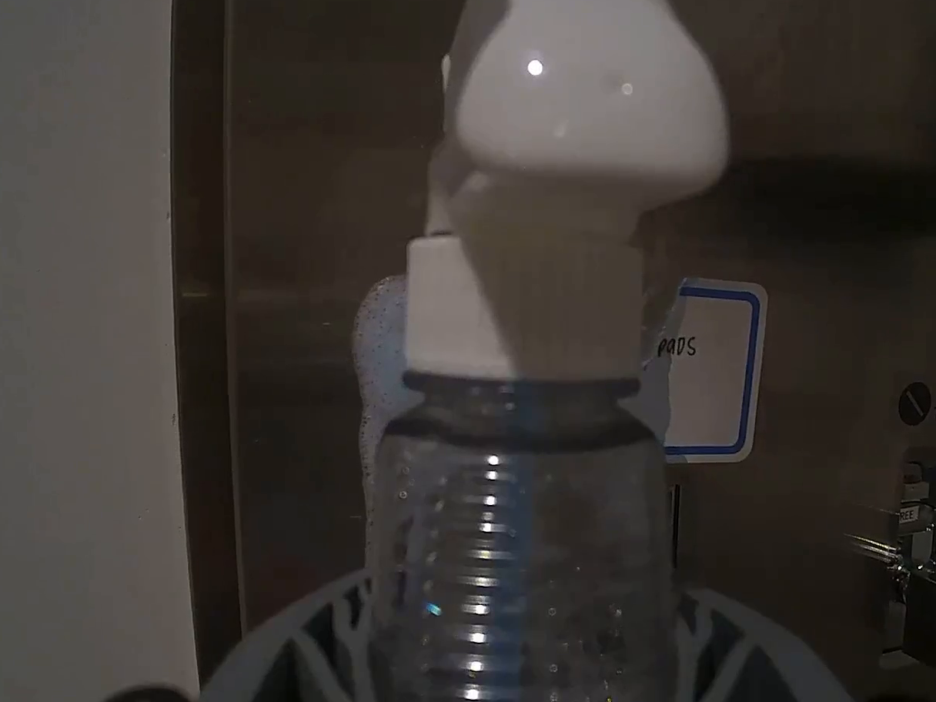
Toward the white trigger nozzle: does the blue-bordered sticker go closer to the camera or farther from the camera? closer
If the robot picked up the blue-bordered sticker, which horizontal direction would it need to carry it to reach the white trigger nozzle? left
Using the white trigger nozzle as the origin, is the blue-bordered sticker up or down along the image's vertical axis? down
